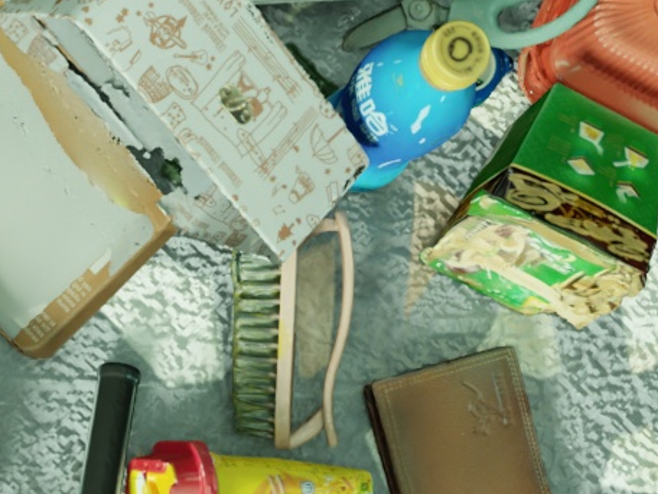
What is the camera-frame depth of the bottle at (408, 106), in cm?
73.0
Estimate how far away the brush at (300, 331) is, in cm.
79.0
